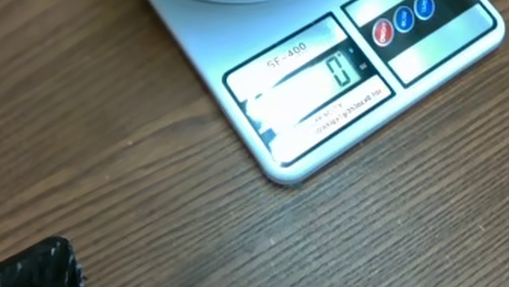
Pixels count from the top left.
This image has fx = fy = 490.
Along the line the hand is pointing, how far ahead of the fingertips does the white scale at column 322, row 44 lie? 6.5 in
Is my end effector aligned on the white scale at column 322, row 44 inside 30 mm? Yes
